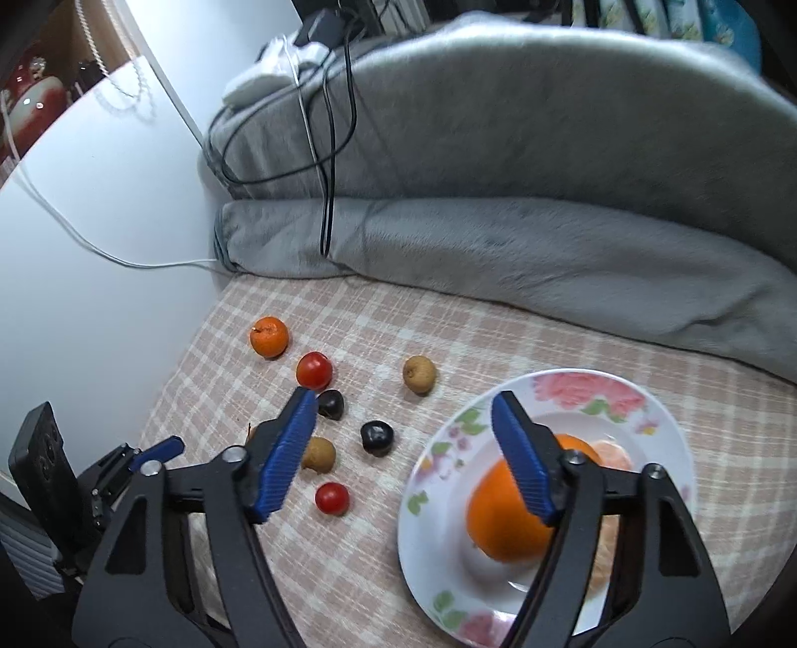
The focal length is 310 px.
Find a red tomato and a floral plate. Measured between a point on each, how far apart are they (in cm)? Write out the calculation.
Red tomato: pixel (314, 370), depth ≈ 24.4 cm
Floral plate: pixel (441, 566), depth ≈ 13.1 cm
Offset across the image ≈ 13.7 cm
Depth offset = 24.4 - 13.1 = 11.3 cm
Straight-line distance = √(offset across the image² + depth offset²) = √(13.7² + 11.3²) = 17.8 cm
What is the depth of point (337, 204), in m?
0.301
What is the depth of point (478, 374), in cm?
22.0
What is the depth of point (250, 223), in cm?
36.9
